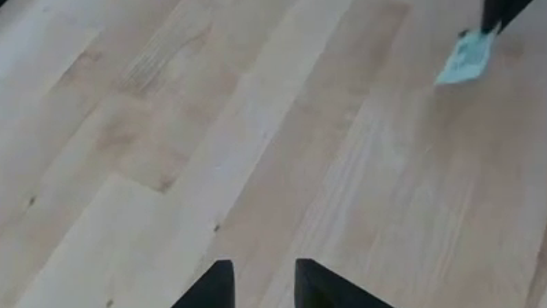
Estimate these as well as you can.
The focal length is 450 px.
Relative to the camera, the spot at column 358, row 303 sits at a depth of eight centimetres.
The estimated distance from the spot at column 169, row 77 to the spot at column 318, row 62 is twelve centimetres.
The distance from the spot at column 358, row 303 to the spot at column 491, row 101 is thirty-two centimetres.
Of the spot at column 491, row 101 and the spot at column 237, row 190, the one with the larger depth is the spot at column 491, row 101.
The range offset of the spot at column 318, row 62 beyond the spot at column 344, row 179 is six centimetres.
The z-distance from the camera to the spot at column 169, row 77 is thirty-six centimetres.
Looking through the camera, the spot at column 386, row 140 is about thirty-four centimetres away.
